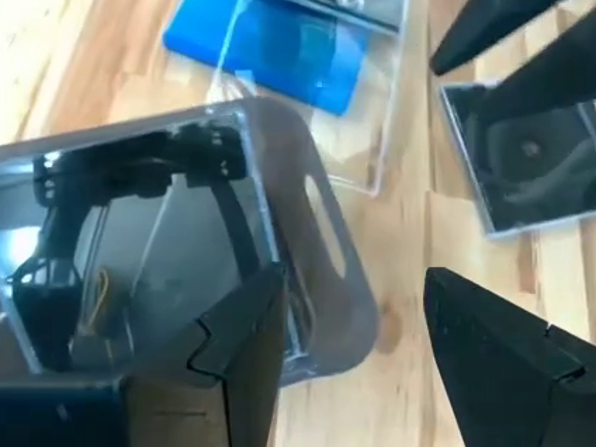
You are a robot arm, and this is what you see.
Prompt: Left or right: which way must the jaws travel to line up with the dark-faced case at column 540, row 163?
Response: Right

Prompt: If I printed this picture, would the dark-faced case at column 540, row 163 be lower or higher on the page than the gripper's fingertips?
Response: Higher

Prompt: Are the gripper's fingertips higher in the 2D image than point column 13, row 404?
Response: Yes

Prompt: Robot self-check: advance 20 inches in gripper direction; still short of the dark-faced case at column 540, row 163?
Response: No

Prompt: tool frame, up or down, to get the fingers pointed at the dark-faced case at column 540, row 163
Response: Down

